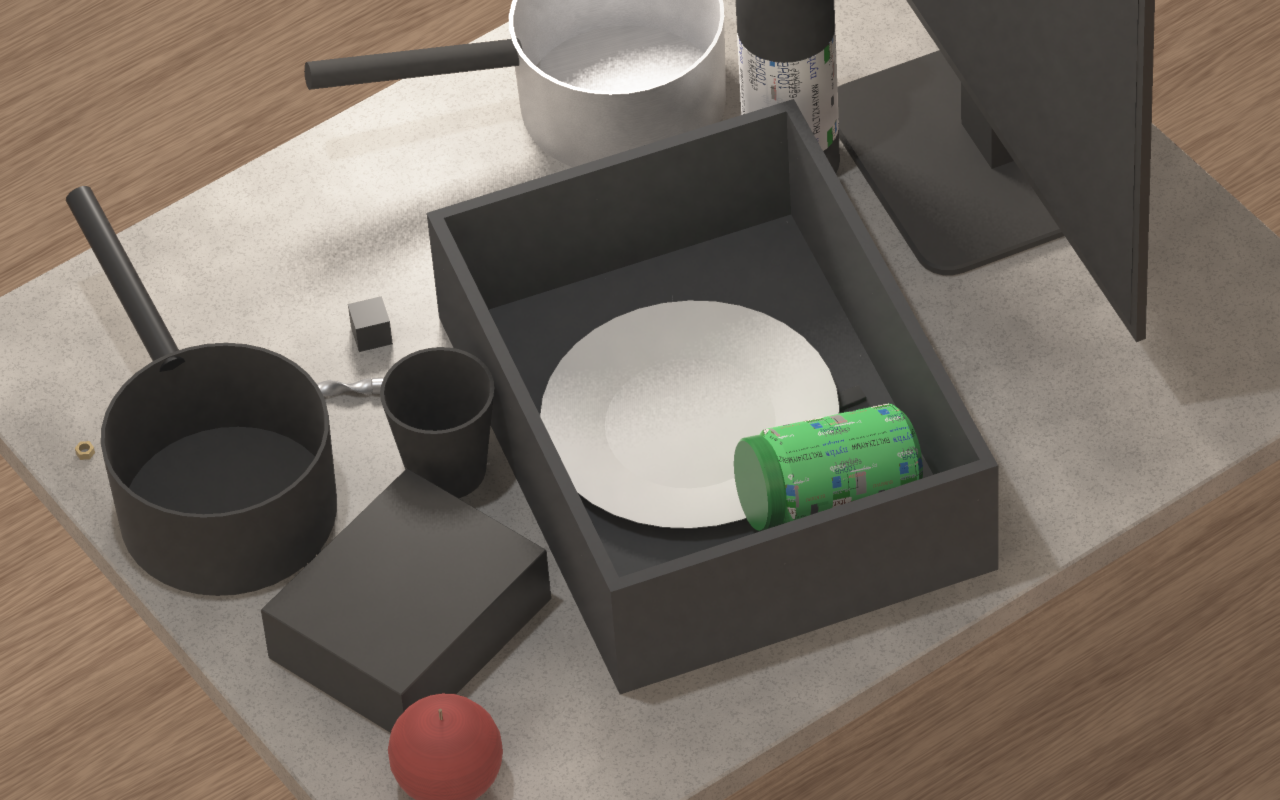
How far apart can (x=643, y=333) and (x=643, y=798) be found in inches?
17.02

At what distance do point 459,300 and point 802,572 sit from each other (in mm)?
362

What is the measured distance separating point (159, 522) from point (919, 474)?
561 millimetres

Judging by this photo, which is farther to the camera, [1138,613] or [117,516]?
[1138,613]

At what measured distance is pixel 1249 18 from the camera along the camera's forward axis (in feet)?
17.700

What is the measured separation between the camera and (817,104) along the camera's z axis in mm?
4294

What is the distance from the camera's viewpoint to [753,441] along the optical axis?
4.077 metres

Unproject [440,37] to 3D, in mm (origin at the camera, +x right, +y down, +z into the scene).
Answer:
(-196, -355, 5435)

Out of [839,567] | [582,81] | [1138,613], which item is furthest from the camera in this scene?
[1138,613]

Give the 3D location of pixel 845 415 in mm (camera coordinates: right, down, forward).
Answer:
(152, 11, 4104)

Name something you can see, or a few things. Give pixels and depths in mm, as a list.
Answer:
- cube (370, 324): 4260 mm
- monitor (1017, 137): 4235 mm

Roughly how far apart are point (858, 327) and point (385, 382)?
1.238 ft

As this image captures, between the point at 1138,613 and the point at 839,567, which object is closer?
the point at 839,567

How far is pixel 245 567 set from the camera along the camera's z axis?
410.5 cm

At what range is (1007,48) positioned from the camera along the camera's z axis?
13.727 feet

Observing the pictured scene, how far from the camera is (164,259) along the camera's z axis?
4.352 m

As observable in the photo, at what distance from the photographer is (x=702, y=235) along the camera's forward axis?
4325mm

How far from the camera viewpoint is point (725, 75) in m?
4.451
